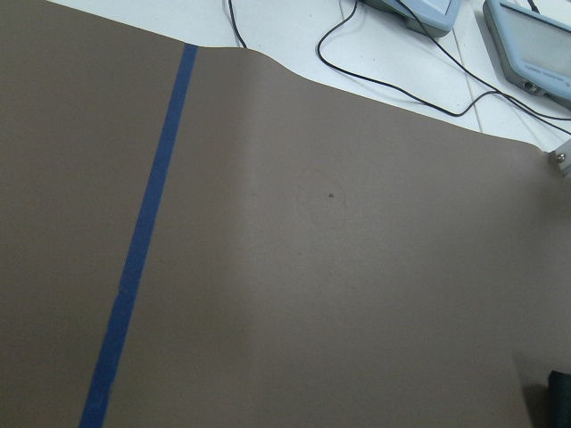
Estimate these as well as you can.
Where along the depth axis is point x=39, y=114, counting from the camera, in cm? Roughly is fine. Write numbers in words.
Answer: Twenty-six centimetres
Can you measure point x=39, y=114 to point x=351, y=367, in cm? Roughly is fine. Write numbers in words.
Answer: Twenty-five centimetres
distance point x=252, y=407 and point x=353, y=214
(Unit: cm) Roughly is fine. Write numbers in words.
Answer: Fifteen centimetres
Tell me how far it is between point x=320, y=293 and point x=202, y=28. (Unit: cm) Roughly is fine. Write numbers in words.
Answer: Forty centimetres
